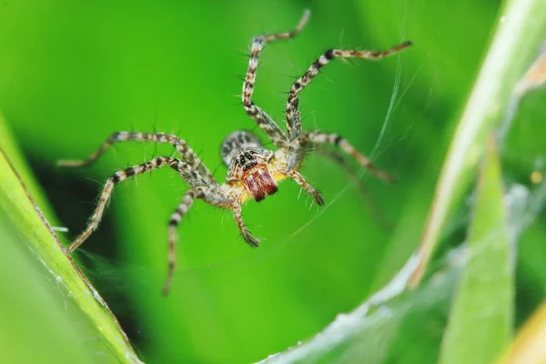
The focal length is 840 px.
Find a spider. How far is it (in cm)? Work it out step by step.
Pixel: (238, 152)
Opposite edges: (66, 247), (410, 43)
Size in pixels = √((410 − 66)² + (247 − 43)²) = 400 px
True size ≈ 3.1 cm
Distance = focal length × true size ÷ size in pixels = 840 × 3.1 ÷ 400 = 6.5 cm
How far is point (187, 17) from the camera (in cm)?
6.4
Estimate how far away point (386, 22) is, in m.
0.063
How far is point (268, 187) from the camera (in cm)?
6.5
